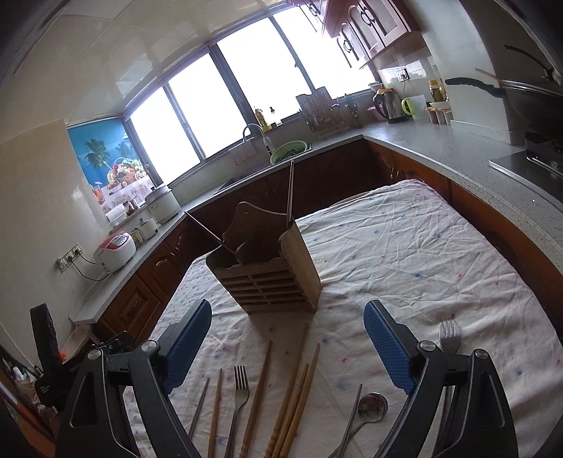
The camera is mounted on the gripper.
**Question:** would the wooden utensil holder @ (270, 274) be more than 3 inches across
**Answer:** Yes

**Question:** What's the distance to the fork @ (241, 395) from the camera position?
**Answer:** Around 9.7 inches.

